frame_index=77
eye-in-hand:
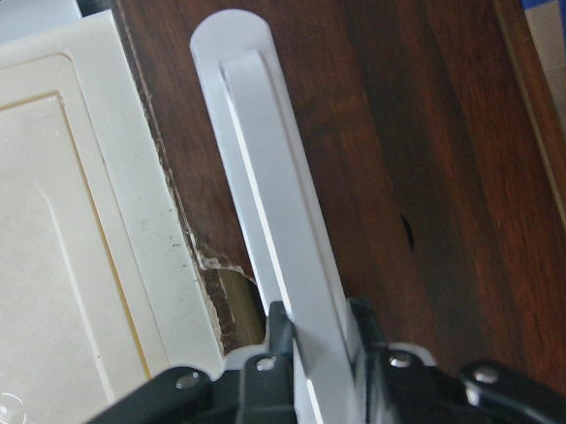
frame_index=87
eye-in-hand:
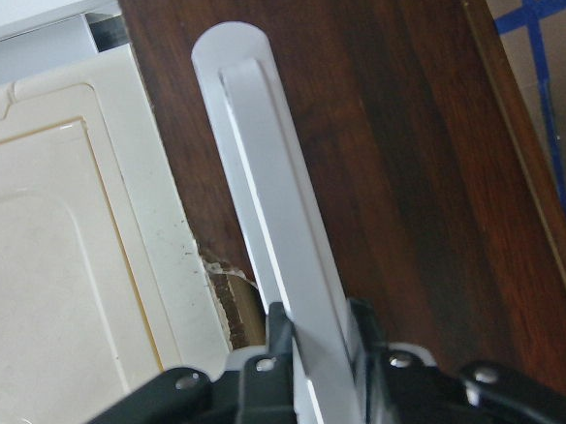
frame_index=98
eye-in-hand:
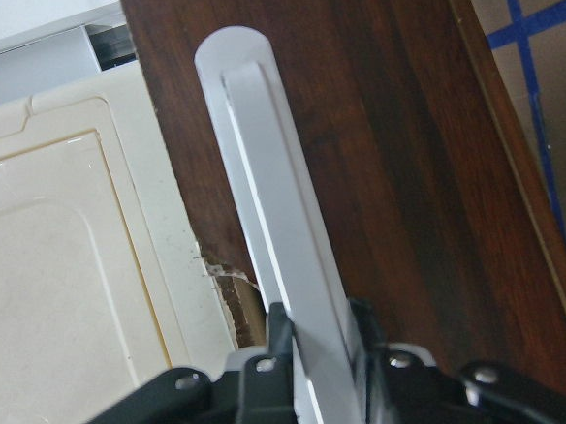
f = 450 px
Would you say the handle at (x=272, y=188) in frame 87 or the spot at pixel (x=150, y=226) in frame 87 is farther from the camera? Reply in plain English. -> I'd go with the spot at pixel (x=150, y=226) in frame 87.
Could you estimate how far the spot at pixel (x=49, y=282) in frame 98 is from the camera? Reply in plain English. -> I'd estimate 27.2 centimeters.
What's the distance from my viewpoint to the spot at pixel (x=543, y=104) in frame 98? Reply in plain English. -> Close to 24.9 centimeters.
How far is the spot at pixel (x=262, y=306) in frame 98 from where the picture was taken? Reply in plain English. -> 26.6 centimeters.
